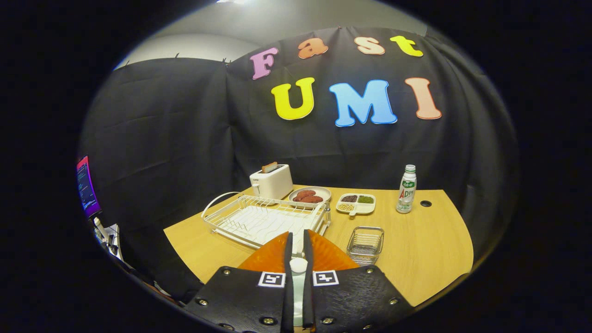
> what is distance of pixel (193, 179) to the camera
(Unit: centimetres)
around 85.2 centimetres
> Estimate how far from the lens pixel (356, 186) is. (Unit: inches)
around 33.1 inches
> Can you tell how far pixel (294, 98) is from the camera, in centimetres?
around 80.4 centimetres
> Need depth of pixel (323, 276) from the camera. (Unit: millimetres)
around 64 millimetres
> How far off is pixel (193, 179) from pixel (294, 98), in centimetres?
around 90.1 centimetres
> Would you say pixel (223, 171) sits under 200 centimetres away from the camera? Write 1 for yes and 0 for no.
1
